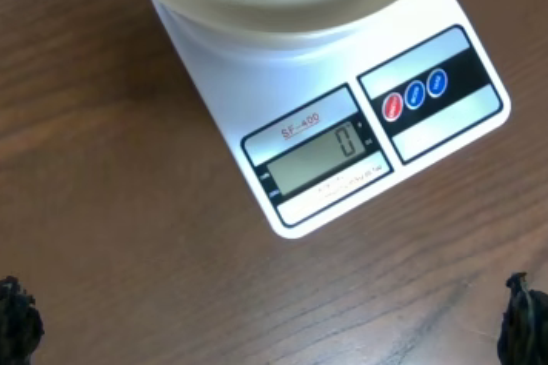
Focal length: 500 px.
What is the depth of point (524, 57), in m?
0.300
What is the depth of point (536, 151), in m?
0.291
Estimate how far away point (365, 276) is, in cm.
27.9
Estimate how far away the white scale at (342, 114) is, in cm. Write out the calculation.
True span: about 15.1 cm
Edge pixels: (219, 126), (455, 0)
Apparent span = sqrt((455 - 219)^2 + (126 - 0)^2) = 268 px
Depth = focal length * true span / apparent span = 500 * 15.1 / 268 = 28.2 cm
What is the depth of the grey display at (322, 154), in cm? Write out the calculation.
True span: about 5.1 cm
Edge pixels: (275, 179), (358, 135)
Apparent span = sqrt((358 - 275)^2 + (179 - 135)^2) = 94 px
Depth = focal length * true span / apparent span = 500 * 5.1 / 94 = 27.1 cm
